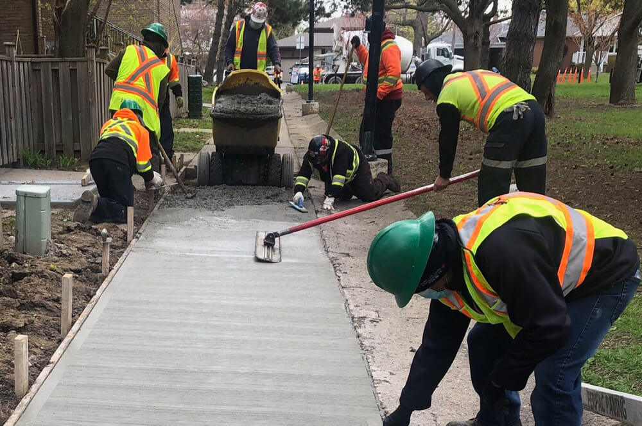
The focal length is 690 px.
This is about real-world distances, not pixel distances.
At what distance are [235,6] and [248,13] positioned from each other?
26092 mm

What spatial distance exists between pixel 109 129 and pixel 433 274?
4.91 meters

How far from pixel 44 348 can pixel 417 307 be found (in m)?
2.51

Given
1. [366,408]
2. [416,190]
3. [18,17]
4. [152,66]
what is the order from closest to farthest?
[366,408] → [416,190] → [152,66] → [18,17]

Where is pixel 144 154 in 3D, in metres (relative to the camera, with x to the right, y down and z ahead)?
(-1.72, -0.57, 6.73)

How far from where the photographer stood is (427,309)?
4.95 m

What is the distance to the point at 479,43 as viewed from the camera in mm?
22328

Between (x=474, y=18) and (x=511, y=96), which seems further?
(x=474, y=18)

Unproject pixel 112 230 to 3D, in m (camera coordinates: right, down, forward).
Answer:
(-1.91, 0.16, 6.32)

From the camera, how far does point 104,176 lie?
251 inches

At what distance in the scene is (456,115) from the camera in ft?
16.5

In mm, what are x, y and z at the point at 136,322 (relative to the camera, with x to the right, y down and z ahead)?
(-1177, 698, 4391)

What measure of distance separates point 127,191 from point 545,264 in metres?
4.93

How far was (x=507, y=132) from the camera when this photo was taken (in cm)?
488

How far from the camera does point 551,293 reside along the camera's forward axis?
2.27 metres

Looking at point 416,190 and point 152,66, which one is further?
point 152,66

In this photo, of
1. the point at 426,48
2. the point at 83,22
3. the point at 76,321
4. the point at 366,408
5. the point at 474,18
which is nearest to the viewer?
the point at 366,408

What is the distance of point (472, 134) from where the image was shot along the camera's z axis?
42.4 feet

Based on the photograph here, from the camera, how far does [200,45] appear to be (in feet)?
180

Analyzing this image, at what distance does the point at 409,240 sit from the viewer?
2350mm

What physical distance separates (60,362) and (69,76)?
648 cm

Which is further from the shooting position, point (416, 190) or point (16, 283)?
point (416, 190)

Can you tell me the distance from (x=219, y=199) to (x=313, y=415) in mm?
4707
